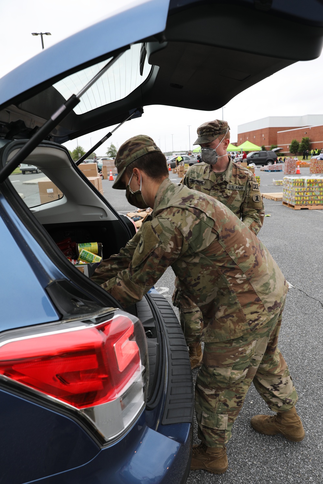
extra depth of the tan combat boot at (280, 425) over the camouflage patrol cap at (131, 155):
0.4 metres
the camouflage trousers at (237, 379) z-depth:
2.4 metres
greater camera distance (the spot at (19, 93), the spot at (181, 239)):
the spot at (181, 239)
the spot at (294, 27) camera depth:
1.5 metres
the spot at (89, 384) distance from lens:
1.5 metres
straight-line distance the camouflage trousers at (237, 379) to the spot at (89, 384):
1.1 metres
